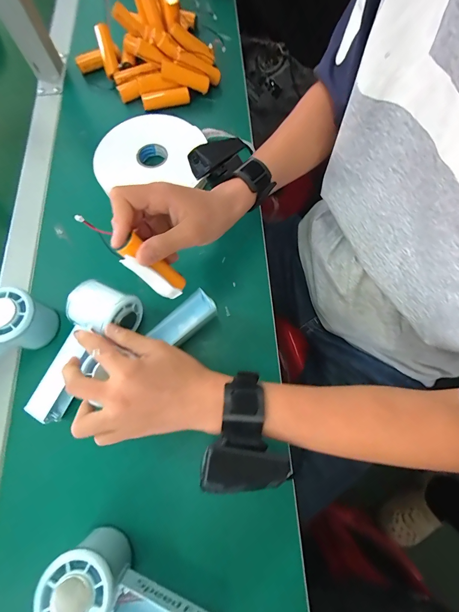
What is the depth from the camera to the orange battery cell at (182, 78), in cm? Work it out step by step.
Edges: (160, 66), (209, 86)
True size across the view ~ 7.9 cm
Size in the image = sqrt((209 - 160)**2 + (86 - 66)**2) = 53 px
Focal length ~ 290 px
Depth = focal length * true size / size in the image = 290 * 7.9 / 53 = 43.2 cm
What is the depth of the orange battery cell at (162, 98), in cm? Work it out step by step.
Edges: (142, 103), (189, 94)
True size across the view ~ 7.4 cm
Size in the image = sqrt((189 - 142)**2 + (103 - 94)**2) = 48 px
Depth = focal length * true size / size in the image = 290 * 7.4 / 48 = 44.7 cm
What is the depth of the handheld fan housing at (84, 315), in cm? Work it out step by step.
Edges: (101, 283), (45, 424)
True size across the view ~ 16.1 cm
Size in the image = sqrt((101 - 45)**2 + (424 - 283)**2) = 152 px
Depth = focal length * true size / size in the image = 290 * 16.1 / 152 = 30.7 cm
